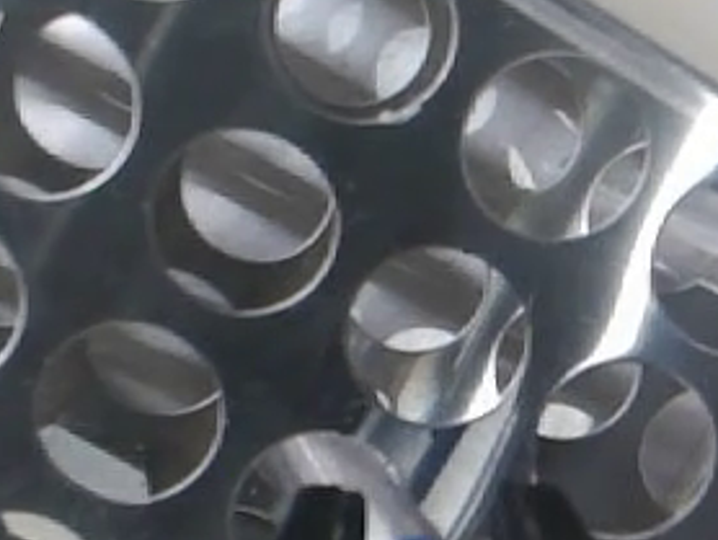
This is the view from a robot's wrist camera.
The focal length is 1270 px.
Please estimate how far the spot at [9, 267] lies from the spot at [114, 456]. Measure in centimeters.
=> 2.6 cm.
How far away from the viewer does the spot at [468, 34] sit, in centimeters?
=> 14.1 cm.
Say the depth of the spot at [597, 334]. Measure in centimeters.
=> 14.7 cm.
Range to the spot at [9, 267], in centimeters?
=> 15.5 cm.
